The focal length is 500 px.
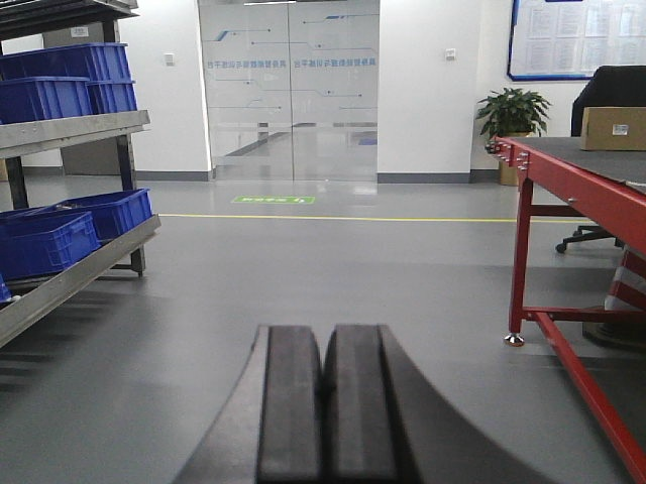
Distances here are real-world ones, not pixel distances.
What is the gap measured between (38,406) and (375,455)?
1921 millimetres

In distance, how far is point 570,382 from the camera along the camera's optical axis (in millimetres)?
1740

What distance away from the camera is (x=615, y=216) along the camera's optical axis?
3.858 feet

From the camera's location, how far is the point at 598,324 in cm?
202.8

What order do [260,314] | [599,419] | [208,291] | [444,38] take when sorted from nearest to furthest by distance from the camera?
[599,419], [260,314], [208,291], [444,38]

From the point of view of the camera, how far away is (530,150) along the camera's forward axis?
1876mm

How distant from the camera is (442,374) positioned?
1.795 metres

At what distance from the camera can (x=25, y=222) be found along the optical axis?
86.92 inches

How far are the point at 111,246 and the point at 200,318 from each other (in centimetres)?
49.1

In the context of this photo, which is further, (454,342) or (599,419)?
(454,342)

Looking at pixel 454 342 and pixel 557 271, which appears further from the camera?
pixel 557 271

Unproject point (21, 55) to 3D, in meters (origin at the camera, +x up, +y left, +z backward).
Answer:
(0.718, 1.273, -2.116)

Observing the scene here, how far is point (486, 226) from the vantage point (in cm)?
357.7

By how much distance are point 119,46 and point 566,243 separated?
268.1 cm

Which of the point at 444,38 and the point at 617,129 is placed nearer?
the point at 617,129

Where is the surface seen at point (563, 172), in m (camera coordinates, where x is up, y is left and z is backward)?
(0.162, -0.725, -1.529)

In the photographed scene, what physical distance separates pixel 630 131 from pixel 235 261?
6.742 feet

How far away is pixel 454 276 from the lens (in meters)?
2.673

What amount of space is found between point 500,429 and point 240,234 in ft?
7.641

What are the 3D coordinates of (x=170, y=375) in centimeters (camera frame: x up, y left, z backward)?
(-54.0, 55.6, -181.2)

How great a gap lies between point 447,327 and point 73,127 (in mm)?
1678

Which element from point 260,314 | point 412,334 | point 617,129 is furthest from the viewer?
point 260,314

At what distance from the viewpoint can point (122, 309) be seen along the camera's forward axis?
2.355 m
